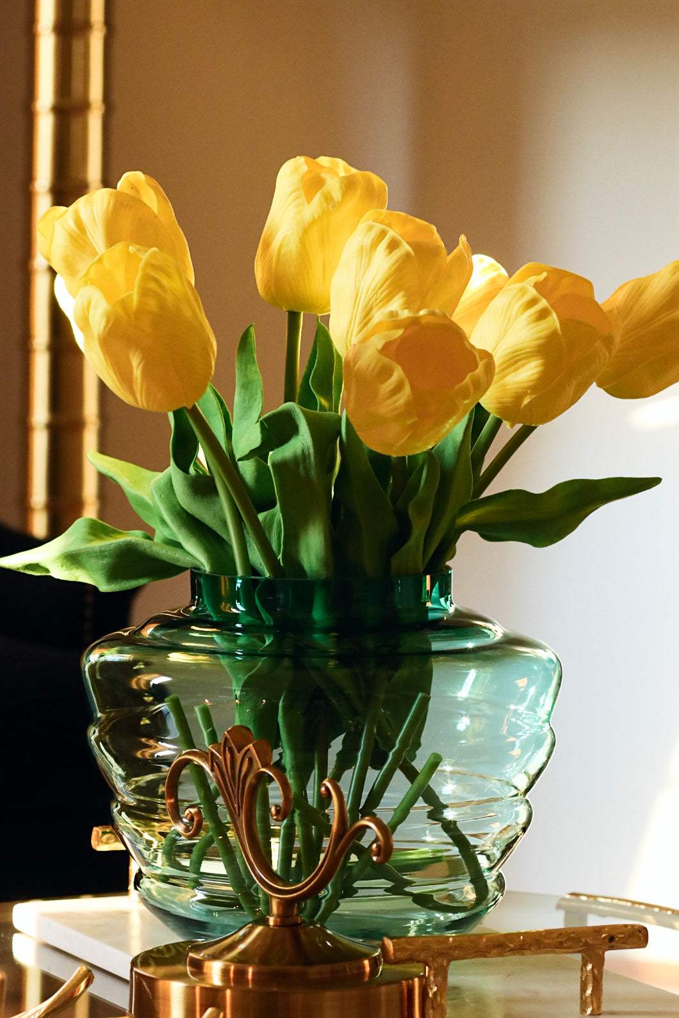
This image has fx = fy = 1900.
distance the green tulip leaf located at (545, 508) to the green glass vase located at (336, 719) - 14.1 centimeters
distance from the brass scroll ornament located at (243, 814) to the glass vase rim located at (326, 579) - 10.0 centimeters
lens-to-green glass vase distance - 74.4 centimeters
depth to the green tulip stem located at (210, 809) - 75.8 centimeters
camera-to-green tulip leaf located at (545, 508) distance - 81.6 centimeters
distance from camera to the brass scroll ornament located at (243, 814) - 72.4 centimeters
the point at (284, 858) ↔ the green tulip stem located at (210, 809) distance - 3.6 centimeters
the glass vase rim distance to camera - 75.9 centimeters
